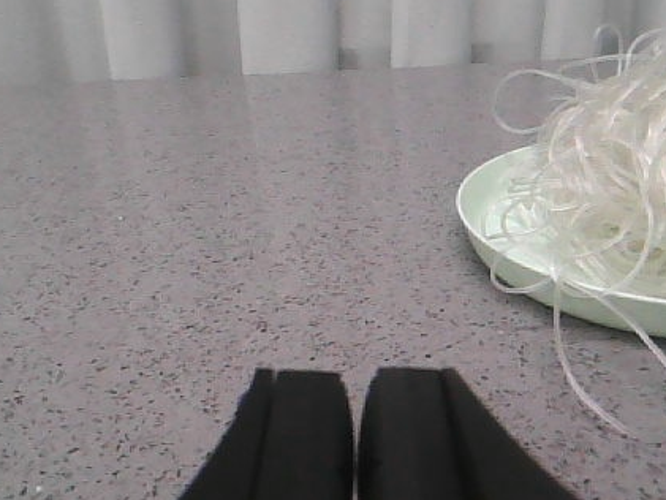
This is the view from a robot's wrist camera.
Prompt: Distance between the spot at (250, 62) and the plate at pixel (484, 215) please
[centimetres]
Response: ~40.3 centimetres

Prompt: Can you tell me whether the plate at pixel (484, 215) or the spot at (208, 340) is closer to the camera?
Response: the spot at (208, 340)

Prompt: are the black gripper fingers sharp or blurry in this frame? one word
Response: Blurry

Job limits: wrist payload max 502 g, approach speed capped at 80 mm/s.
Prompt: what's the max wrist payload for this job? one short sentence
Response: The max wrist payload is 502 g.

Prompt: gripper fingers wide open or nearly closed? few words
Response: nearly closed, small gap

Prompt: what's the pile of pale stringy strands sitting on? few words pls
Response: a pale green plate

